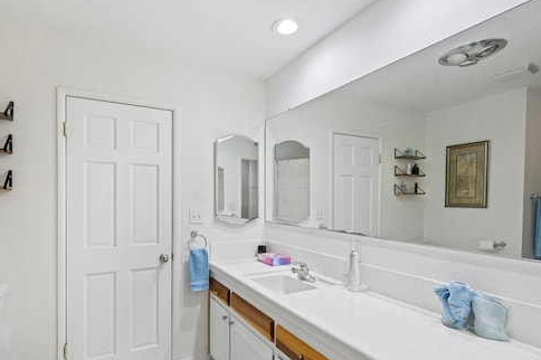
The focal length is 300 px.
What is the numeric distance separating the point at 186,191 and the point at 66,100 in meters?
1.02

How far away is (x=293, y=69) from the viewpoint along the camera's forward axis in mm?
2379

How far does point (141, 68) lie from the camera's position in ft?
7.14

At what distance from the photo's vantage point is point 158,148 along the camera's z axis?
87.1 inches

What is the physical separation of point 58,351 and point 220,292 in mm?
1122

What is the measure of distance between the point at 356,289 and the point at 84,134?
200 centimetres

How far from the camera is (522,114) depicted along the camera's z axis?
1241 millimetres

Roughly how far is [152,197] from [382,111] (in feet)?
5.45

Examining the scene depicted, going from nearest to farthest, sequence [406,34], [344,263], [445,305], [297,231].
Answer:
[445,305]
[406,34]
[344,263]
[297,231]

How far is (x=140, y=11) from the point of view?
67.7 inches

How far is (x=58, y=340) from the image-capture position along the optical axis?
1.78 m

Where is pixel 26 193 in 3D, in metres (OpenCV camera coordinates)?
(-1.55, 0.09, 1.74)

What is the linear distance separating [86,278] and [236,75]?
6.47 ft

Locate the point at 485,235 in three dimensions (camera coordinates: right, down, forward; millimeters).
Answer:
(871, 231, 1287)

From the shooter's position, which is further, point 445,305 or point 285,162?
point 285,162

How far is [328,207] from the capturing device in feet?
6.76

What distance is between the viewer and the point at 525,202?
1192mm

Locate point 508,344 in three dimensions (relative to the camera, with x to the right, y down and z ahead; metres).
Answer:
(0.85, 0.60, 1.12)

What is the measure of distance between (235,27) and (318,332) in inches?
70.2

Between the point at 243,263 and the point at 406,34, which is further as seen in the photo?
the point at 243,263

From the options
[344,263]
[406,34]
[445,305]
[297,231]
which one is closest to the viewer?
[445,305]

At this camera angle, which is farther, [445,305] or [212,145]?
[212,145]

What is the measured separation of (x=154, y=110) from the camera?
222cm
